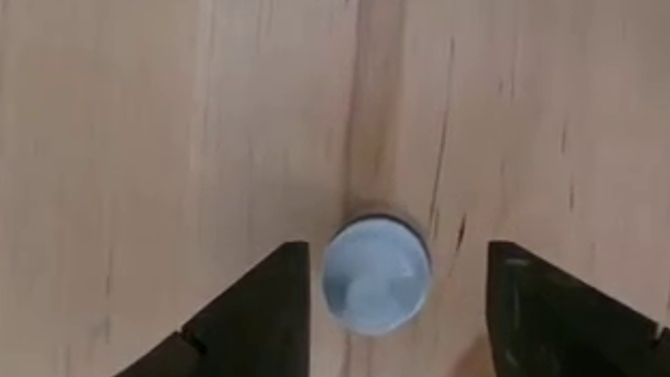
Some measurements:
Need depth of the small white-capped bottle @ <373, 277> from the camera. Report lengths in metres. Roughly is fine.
The depth is 0.10 metres.
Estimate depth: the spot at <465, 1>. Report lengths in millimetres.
Around 139 millimetres.
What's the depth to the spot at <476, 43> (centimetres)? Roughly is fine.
Its depth is about 14 centimetres.
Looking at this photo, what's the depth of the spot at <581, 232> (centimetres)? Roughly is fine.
Approximately 14 centimetres.
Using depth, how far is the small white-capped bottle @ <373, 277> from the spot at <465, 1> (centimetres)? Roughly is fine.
About 7 centimetres, straight-line.
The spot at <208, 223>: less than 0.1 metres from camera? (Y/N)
N
